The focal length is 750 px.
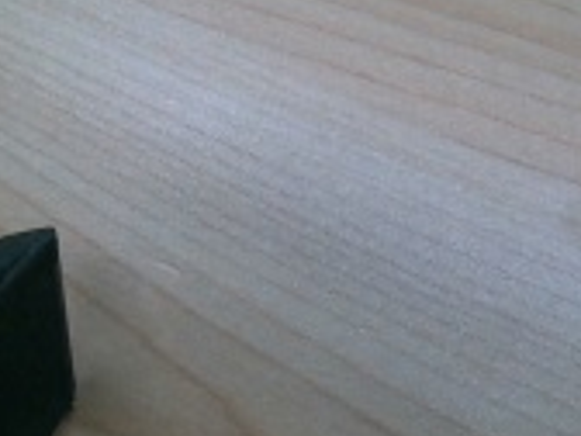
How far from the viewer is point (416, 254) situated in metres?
0.106

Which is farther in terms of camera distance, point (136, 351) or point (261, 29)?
point (261, 29)

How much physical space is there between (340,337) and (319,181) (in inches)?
0.95

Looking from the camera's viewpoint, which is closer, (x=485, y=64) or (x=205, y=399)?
(x=205, y=399)

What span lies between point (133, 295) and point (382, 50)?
2.19 inches

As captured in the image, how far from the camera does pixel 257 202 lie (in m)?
0.111

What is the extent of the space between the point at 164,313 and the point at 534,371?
50mm

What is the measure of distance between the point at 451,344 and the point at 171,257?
0.041 metres

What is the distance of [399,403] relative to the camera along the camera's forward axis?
0.097 meters

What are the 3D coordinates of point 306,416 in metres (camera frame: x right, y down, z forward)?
(0.002, 0.025, 0.097)

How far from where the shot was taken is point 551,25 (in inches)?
4.83

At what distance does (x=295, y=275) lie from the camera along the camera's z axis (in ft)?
0.346

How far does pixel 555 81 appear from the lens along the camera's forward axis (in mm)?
118

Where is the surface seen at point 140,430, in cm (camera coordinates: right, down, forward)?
(-1.9, 2.7, 9.7)

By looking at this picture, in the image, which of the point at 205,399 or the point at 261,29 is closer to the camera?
the point at 205,399

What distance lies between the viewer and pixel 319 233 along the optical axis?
108 mm

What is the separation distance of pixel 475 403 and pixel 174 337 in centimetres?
4.1

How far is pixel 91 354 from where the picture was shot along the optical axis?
0.102m

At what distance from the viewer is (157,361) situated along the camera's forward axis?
101 mm

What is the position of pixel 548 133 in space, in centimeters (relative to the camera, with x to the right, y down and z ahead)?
(4.0, -1.3, 11.3)

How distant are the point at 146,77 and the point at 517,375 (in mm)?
73
